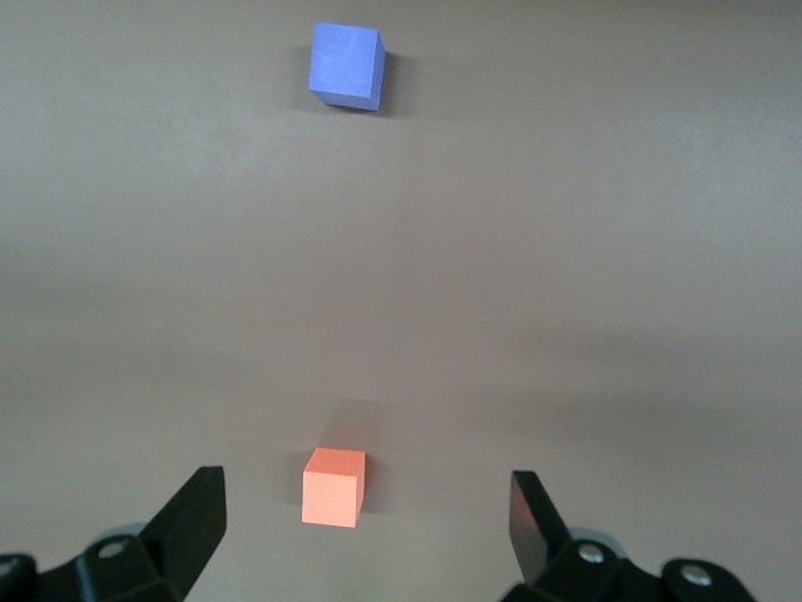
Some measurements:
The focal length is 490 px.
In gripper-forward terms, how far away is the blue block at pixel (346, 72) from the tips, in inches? Approximately 12.4 inches.
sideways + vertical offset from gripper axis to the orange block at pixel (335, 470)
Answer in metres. 0.063 metres to the left, 0.171 metres down.
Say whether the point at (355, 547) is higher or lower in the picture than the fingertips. Lower.
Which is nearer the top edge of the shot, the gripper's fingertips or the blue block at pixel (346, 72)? The blue block at pixel (346, 72).
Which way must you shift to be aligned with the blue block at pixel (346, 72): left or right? Left.
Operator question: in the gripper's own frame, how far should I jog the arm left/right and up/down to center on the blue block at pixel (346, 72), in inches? 1.6 inches to the left, 9.4 inches up.
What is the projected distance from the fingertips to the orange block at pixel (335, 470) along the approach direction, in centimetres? Approximately 36.2 centimetres.
